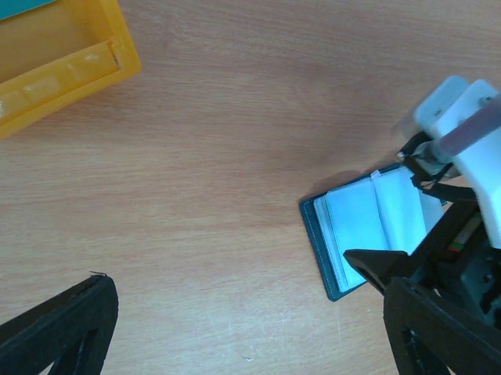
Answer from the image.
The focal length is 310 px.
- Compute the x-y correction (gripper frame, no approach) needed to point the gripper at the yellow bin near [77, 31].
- left 13.5cm; up 7.7cm
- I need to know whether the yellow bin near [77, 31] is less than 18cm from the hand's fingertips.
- no
